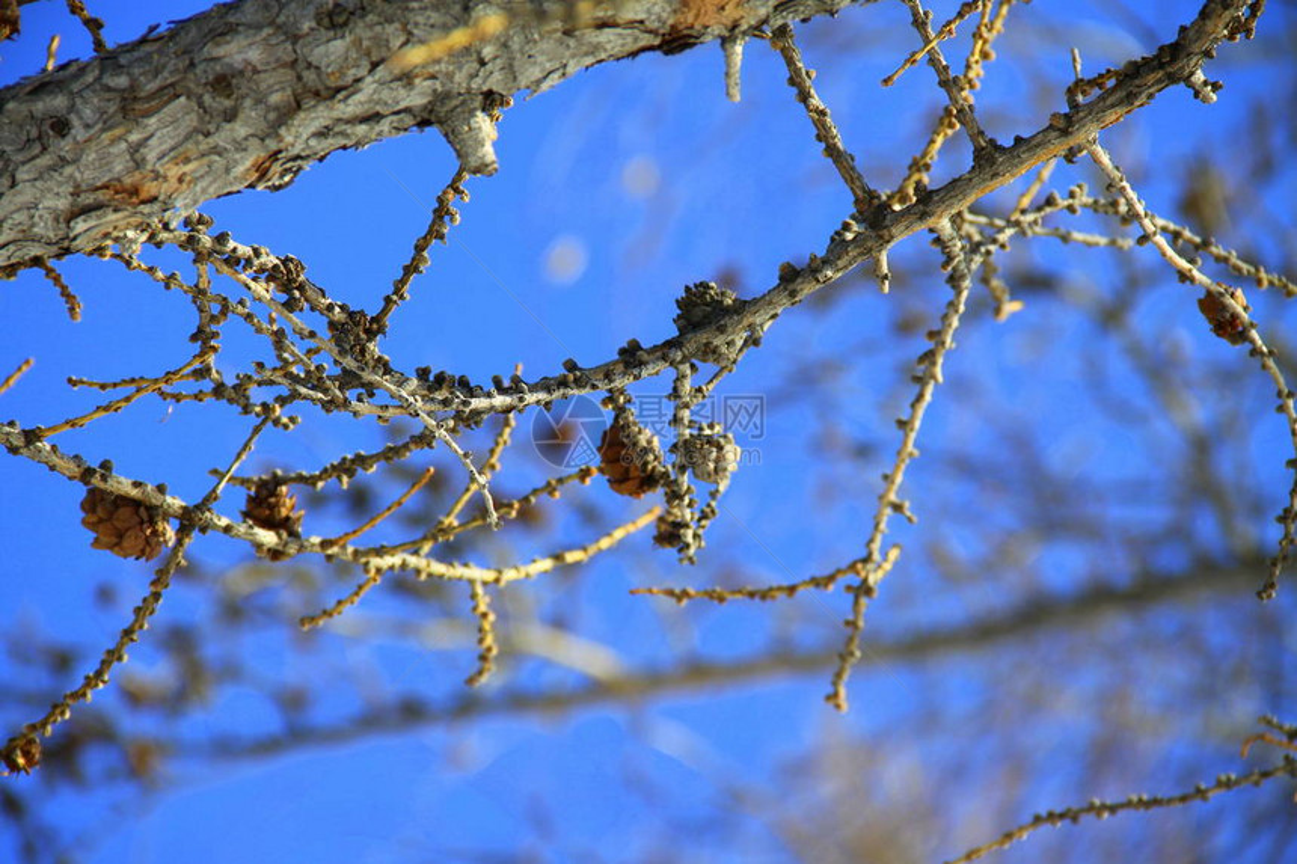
the brown seed pod at x=125, y=525 distance from lens: 0.355 meters.
the point at x=73, y=163 depth: 0.318 meters.
the point at x=867, y=249 distance to camera: 0.350 meters.
viewer distance to the point at x=52, y=153: 0.317 meters.
the point at x=290, y=70 depth from viewpoint: 0.318 meters.
